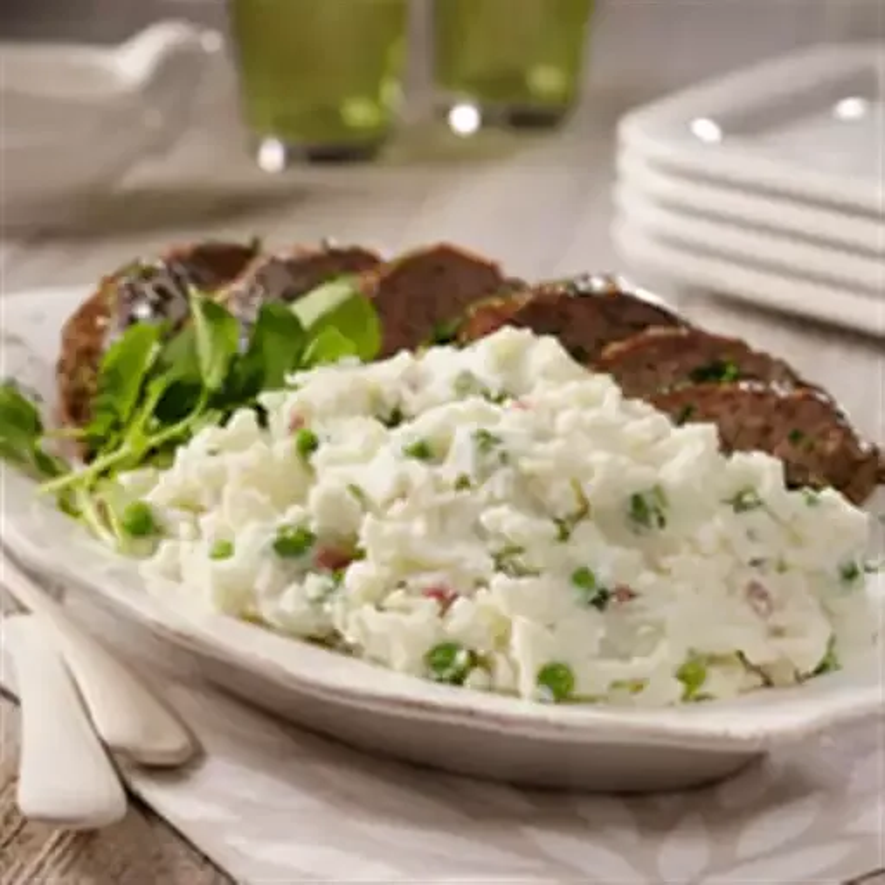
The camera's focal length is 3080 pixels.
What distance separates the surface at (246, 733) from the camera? 804 millimetres.
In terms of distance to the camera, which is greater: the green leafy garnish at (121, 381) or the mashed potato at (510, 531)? The green leafy garnish.
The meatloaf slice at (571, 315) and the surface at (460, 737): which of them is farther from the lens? The meatloaf slice at (571, 315).
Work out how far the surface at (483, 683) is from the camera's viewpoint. 763 millimetres.
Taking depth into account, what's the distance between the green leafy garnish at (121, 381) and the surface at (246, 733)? 146 millimetres.
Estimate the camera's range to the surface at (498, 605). 762 millimetres.
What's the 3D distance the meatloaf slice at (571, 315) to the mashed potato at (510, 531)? 206 millimetres.
